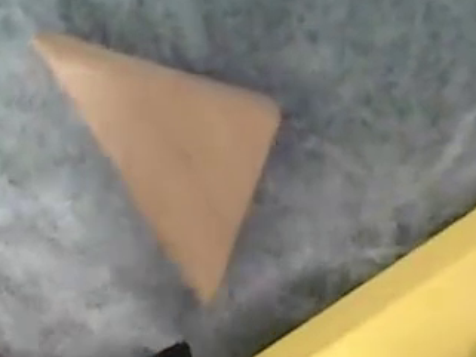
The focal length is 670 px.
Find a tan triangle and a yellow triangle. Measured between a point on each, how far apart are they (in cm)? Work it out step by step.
Tan triangle: pixel (169, 145), depth ≈ 9.6 cm
Yellow triangle: pixel (393, 351), depth ≈ 10.7 cm
Difference across the image ≈ 4.7 cm
Depth difference = 10.7 - 9.6 = 1.1 cm
Total distance = √(difference across the image² + depth difference²) = √(4.7² + 1.1²) = 4.8 cm
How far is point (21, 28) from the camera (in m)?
0.097
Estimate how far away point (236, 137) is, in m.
0.095
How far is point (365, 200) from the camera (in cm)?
10.9
